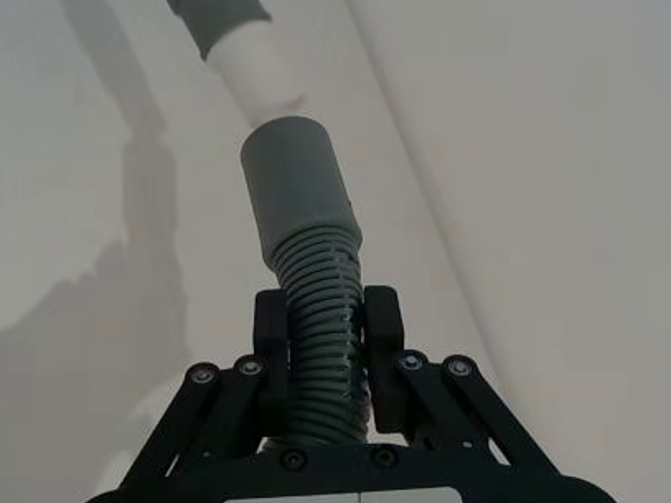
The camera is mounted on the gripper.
Identify whichever of the spot at (134,94) and the spot at (254,38) lies farther from the camera. -> The spot at (134,94).
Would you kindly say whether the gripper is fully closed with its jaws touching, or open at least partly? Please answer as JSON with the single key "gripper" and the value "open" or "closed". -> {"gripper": "open"}
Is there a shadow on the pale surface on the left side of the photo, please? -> Yes, there is.
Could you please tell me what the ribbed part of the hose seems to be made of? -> It seems to be made of flexible plastic.
